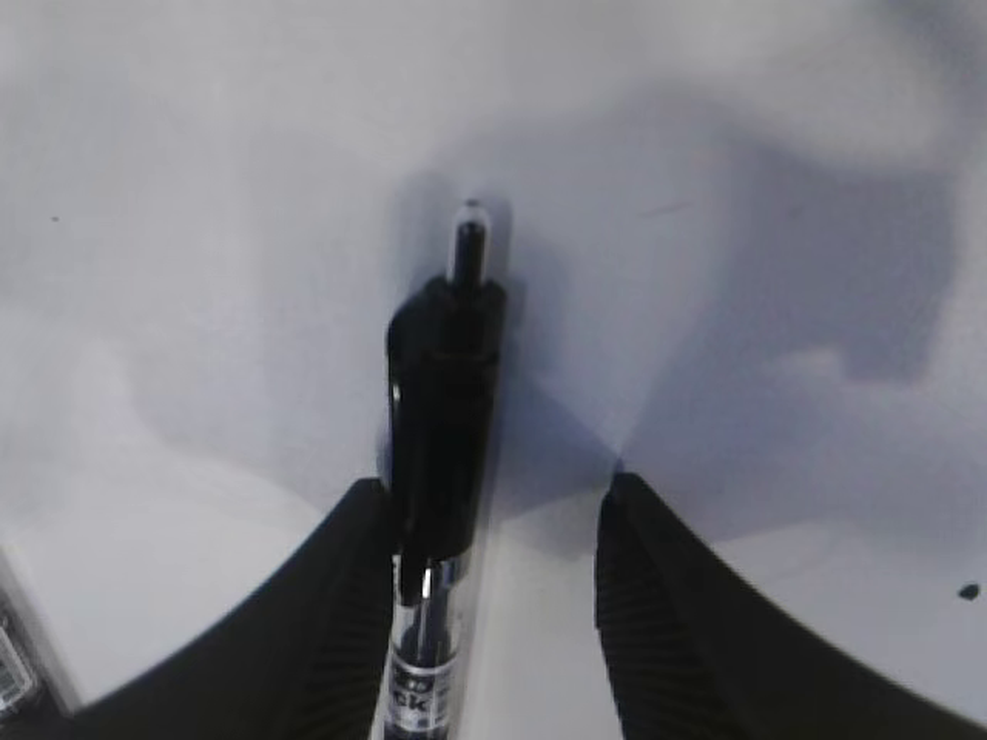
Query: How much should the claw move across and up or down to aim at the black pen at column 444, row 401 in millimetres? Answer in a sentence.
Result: Relative to where the gripper currently aims, the black pen at column 444, row 401 lies 6 millimeters left and 22 millimeters up.
